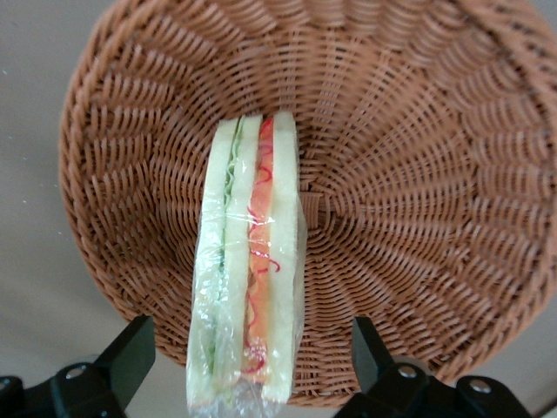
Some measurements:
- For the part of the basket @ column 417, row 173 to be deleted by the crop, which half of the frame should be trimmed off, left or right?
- right
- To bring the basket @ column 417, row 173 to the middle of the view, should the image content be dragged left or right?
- left
